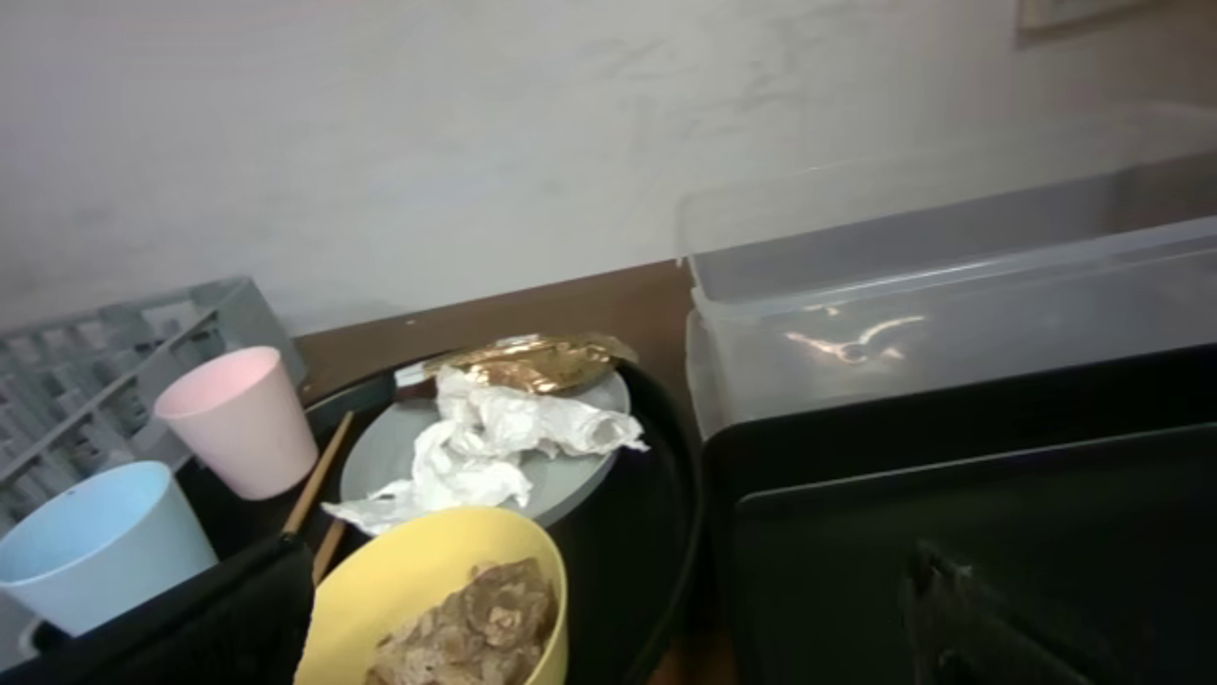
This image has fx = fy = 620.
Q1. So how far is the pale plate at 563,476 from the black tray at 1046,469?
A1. About 9.7 inches

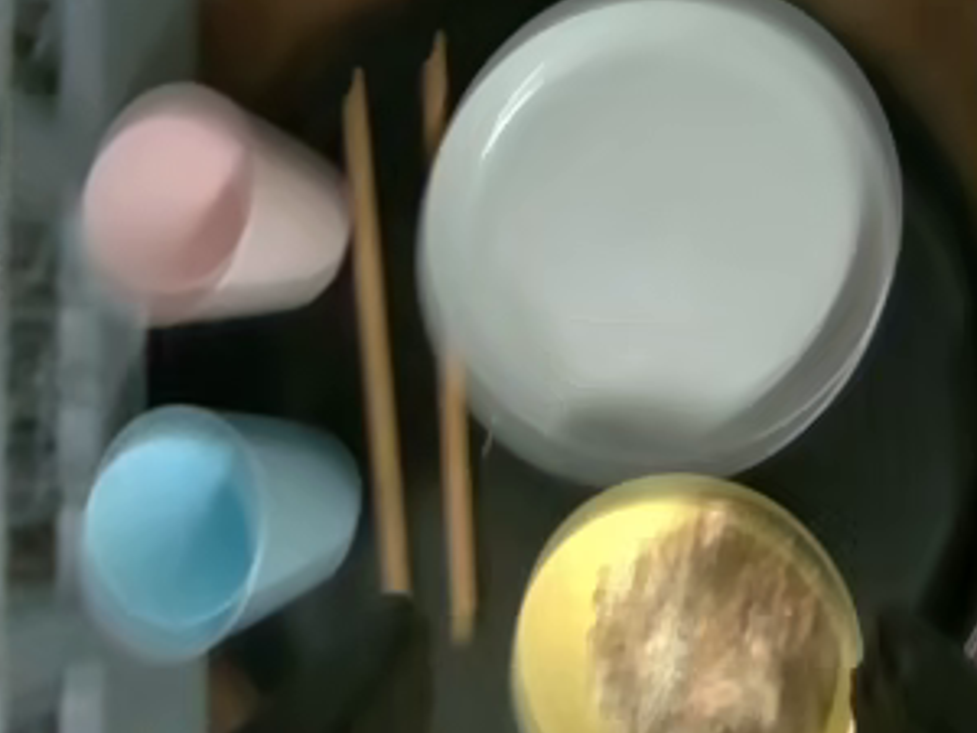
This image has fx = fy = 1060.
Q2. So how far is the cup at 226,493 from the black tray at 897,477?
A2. About 9.9 inches

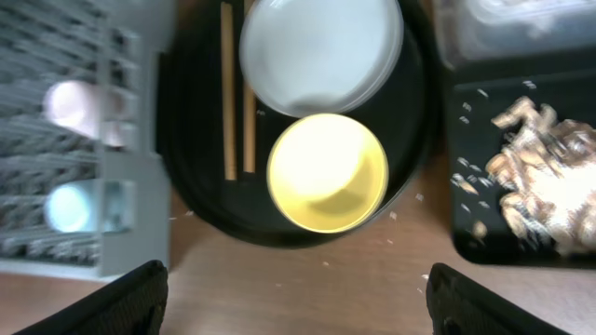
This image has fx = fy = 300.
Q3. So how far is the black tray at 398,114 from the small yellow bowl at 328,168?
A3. About 3.8 inches

